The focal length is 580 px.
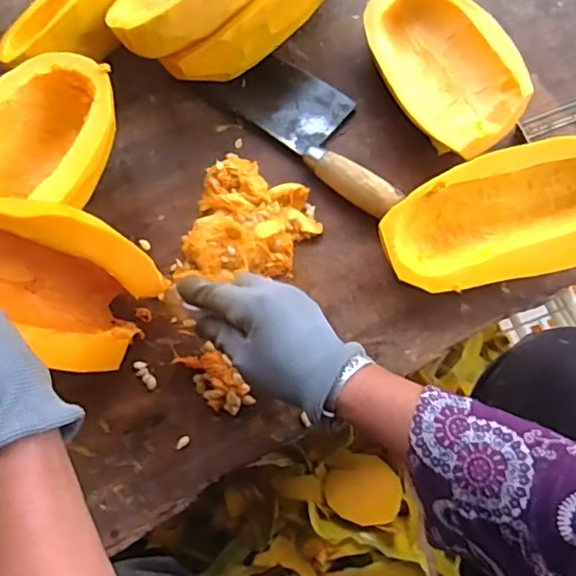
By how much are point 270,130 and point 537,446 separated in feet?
1.159

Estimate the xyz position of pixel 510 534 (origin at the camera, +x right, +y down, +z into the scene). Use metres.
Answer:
(0.125, 0.139, 0.334)

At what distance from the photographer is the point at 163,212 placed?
52.8 cm

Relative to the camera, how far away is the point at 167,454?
0.471 meters

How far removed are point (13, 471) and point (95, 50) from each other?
1.198 feet

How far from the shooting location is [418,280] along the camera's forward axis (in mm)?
479

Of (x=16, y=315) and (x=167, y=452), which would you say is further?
(x=167, y=452)

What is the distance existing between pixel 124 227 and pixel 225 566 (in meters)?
0.348

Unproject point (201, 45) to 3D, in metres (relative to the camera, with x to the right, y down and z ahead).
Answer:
(-0.074, -0.206, 0.482)

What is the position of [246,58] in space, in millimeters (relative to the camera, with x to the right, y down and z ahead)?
(-38, -203, 506)

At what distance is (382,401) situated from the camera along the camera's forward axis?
36.8 centimetres

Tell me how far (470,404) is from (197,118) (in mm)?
365

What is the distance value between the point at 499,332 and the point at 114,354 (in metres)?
0.453

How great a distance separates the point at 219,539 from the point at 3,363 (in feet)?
1.199

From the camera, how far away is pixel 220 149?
54.7 centimetres

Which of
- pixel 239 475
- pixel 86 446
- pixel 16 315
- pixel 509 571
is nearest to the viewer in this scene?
pixel 509 571

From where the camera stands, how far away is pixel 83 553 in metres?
0.305

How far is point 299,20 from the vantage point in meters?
0.520

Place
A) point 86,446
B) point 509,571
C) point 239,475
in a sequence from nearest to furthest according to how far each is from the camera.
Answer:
point 509,571 < point 86,446 < point 239,475

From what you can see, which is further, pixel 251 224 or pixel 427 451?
pixel 251 224

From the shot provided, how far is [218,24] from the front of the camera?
474 mm

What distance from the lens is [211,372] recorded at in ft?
1.560

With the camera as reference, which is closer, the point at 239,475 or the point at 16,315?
the point at 16,315
